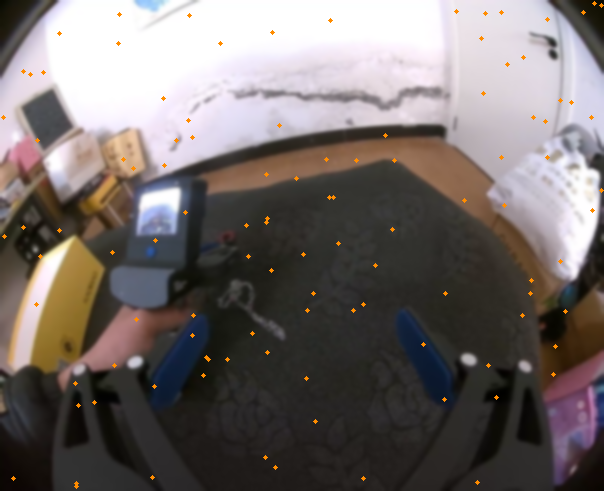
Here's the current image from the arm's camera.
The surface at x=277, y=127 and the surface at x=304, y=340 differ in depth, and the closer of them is the surface at x=304, y=340.
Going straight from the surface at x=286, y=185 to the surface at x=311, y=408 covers 362 millimeters.
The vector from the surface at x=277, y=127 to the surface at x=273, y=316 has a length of 1434 millimeters.
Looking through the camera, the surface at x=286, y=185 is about 422 millimeters away.
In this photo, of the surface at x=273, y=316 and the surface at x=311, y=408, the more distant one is the surface at x=273, y=316.
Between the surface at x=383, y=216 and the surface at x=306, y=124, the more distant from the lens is the surface at x=306, y=124.
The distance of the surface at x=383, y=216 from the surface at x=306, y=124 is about 1308 millimeters.
